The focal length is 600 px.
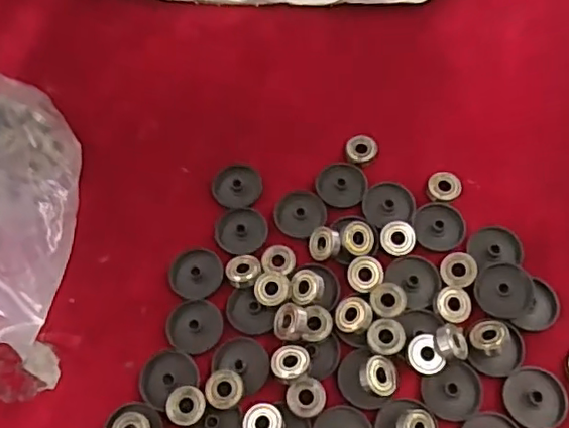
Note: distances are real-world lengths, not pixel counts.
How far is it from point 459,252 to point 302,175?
0.373 ft

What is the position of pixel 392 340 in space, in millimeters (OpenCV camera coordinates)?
(62, 72, 344)

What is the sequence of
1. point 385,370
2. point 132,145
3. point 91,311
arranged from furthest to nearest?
point 132,145 > point 91,311 > point 385,370

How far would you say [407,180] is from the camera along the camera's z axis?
399 mm

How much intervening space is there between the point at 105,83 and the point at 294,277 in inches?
8.63

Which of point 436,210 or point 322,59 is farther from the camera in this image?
point 322,59

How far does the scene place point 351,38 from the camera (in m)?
0.466

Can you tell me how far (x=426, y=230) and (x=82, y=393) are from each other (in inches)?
9.04

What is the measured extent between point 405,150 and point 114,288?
0.212 metres

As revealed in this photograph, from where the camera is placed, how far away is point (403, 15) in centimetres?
47.5

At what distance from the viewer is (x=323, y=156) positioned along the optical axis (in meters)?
0.413

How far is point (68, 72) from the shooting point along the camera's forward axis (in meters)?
0.470

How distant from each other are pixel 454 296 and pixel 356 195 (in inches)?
3.53

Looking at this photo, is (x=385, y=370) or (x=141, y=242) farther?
(x=141, y=242)

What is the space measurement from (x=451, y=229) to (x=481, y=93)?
0.120m

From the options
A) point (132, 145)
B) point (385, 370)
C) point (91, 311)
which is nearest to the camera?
point (385, 370)

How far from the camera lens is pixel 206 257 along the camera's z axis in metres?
0.380

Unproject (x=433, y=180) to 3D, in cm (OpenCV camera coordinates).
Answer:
(9.8, -2.2, 39.7)

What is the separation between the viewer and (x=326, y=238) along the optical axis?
373 millimetres

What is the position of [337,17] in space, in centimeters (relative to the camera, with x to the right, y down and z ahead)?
(4.2, -15.4, 47.5)

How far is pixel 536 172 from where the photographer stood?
1.308ft

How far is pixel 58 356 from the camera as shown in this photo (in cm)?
36.1
